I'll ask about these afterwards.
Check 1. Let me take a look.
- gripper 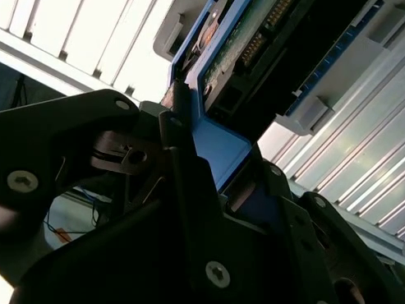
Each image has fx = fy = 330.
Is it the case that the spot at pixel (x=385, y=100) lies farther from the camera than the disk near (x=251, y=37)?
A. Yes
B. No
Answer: A. Yes
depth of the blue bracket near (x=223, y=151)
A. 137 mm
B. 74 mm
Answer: A. 137 mm
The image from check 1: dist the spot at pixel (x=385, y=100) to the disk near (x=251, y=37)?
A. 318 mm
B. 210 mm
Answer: A. 318 mm
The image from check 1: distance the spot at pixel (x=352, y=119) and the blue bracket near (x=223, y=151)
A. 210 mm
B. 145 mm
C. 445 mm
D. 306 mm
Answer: D. 306 mm
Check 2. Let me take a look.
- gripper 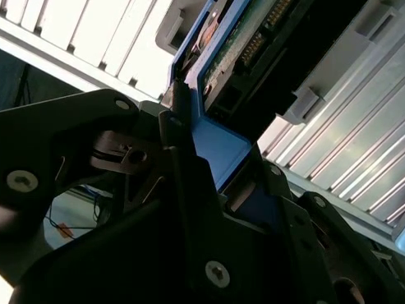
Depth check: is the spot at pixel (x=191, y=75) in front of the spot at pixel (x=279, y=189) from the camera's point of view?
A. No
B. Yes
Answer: A. No
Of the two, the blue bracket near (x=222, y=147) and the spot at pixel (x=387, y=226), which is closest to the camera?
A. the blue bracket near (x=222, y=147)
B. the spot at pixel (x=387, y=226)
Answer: A. the blue bracket near (x=222, y=147)
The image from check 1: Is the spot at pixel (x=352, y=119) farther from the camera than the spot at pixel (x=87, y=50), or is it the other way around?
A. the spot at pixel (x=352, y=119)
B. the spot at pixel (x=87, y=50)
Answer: A. the spot at pixel (x=352, y=119)
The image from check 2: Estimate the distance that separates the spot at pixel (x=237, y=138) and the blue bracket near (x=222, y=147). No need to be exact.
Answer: 7 mm
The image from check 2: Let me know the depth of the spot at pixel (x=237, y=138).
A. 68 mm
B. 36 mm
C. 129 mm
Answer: C. 129 mm
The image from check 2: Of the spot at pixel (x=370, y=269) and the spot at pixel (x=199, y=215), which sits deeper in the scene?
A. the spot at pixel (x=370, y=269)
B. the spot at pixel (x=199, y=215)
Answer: A. the spot at pixel (x=370, y=269)
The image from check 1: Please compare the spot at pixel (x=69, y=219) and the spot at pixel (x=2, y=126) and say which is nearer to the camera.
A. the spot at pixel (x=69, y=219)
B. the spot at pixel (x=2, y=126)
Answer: B. the spot at pixel (x=2, y=126)
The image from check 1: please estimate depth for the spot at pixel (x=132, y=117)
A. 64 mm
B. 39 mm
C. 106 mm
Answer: C. 106 mm
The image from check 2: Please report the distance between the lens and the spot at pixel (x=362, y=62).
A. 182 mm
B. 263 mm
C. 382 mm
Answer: C. 382 mm
